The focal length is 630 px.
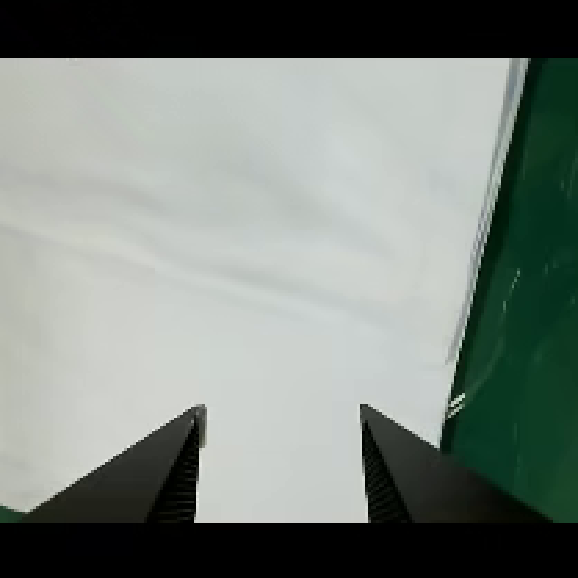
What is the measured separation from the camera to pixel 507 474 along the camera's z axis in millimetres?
297

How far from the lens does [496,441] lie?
0.293 metres

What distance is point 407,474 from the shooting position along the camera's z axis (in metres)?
0.133

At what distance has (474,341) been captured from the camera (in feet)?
0.926

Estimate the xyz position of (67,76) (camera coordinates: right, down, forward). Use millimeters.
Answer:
(-105, -101, 300)

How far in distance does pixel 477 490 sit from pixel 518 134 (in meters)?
0.174

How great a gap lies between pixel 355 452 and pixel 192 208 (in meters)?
0.145

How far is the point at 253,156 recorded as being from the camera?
0.286 m

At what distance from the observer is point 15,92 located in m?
0.311

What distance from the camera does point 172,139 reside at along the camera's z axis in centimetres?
29.4

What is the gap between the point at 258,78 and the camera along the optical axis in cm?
27.6

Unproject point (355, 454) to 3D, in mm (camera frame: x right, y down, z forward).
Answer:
(33, 83, 317)

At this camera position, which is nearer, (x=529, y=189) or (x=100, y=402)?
(x=529, y=189)

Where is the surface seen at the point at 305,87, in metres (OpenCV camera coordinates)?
(0.007, -0.084, 0.271)

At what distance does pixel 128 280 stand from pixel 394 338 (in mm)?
137

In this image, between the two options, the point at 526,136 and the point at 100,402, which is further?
the point at 100,402

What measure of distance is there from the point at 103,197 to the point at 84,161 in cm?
1.9

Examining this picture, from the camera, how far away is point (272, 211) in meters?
0.290

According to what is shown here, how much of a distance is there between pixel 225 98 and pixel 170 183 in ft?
0.157

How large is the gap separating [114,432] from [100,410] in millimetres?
15
